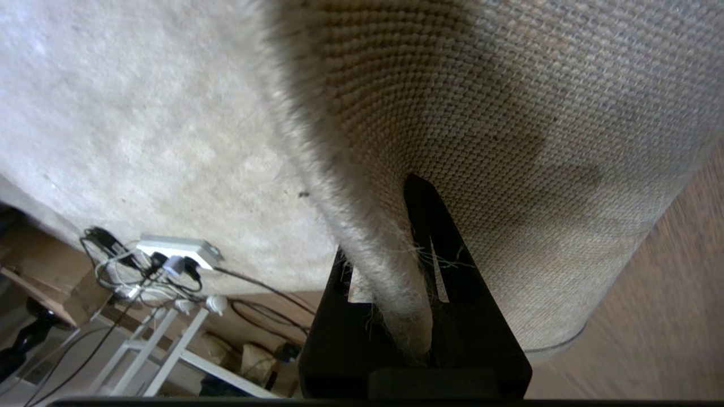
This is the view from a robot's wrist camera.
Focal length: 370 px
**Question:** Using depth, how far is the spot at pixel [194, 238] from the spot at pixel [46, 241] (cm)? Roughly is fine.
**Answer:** 82 centimeters.

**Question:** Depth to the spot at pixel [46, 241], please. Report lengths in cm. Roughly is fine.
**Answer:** 122 centimeters.

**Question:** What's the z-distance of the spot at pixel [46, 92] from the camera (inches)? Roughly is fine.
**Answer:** 21 inches.

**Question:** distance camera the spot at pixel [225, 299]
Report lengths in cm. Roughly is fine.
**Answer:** 110 centimeters.

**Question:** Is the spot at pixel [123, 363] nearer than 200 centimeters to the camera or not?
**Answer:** Yes.

